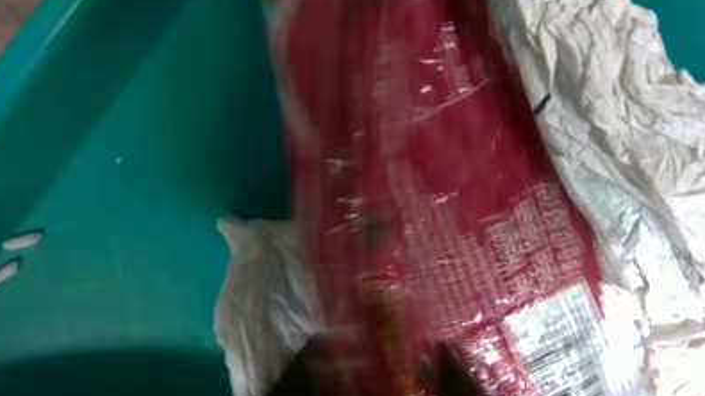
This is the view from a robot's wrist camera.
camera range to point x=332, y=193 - 8.4 centimetres.
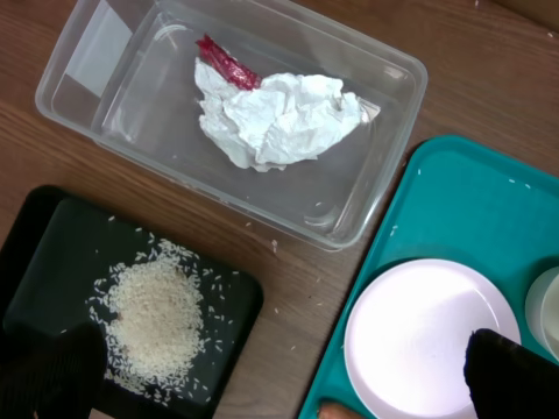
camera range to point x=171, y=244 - 42.7 centimetres.
